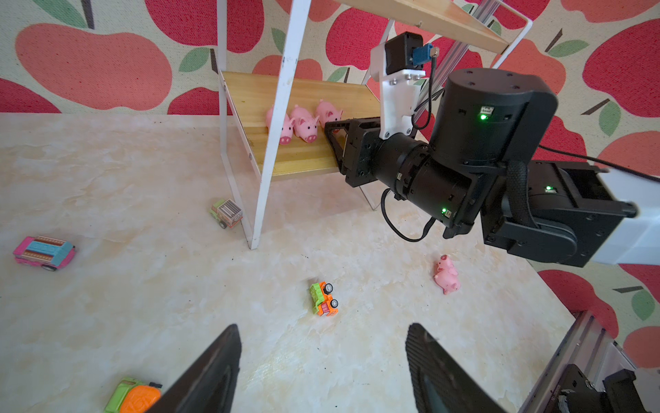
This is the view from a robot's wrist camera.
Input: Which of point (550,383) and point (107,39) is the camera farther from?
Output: point (550,383)
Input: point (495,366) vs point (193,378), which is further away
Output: point (495,366)
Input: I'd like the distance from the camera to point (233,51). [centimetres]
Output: 46.4
